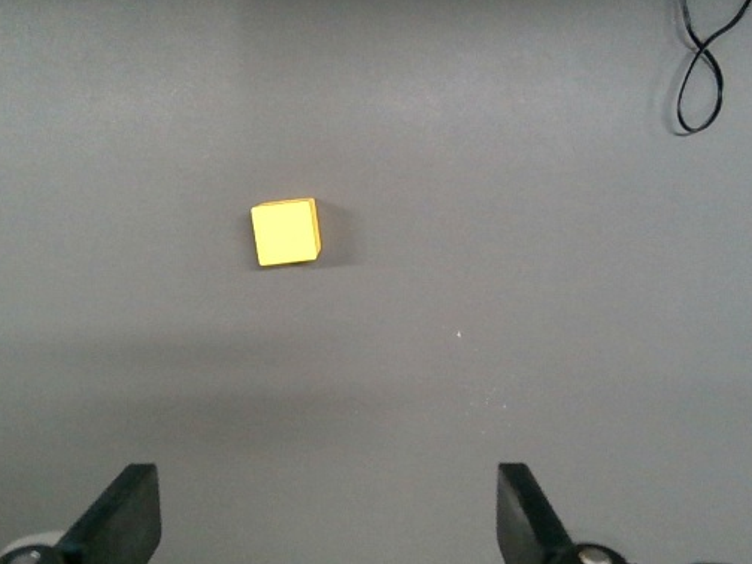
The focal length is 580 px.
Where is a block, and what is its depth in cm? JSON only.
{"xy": [285, 224], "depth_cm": 48.4}
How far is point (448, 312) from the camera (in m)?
0.547
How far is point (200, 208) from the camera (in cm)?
53.0
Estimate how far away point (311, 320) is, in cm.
54.9
